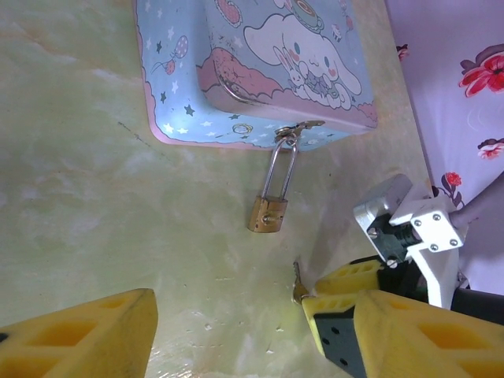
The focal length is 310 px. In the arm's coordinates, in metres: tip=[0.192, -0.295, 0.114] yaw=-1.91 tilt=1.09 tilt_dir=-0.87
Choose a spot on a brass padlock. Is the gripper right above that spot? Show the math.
Brass padlock: at (268, 212)
Going straight down, the gripper lands at: (122, 291)
Offset right in the picture ~ 0.090 m
Offset up in the picture ~ 0.058 m
Picture right, in the arm's axes = (cos(yaw), sin(yaw)) = (cos(-1.91), sin(-1.91)) = (-0.333, -0.943)
Picture up, in the arm's axes = (-sin(yaw), cos(yaw)) = (0.943, -0.333)
Move = offset right * picture right + offset up * picture up = 0.090 * (-0.333, -0.943) + 0.058 * (0.943, -0.333) = (0.025, -0.104) m
Target = tip + move = (0.192, -0.295) + (0.025, -0.104) = (0.217, -0.399) m
Distance to move = sqrt(0.025**2 + (-0.104)**2) = 0.107 m
Lined up (within 0.02 m)? 0.107 >= 0.02, so no
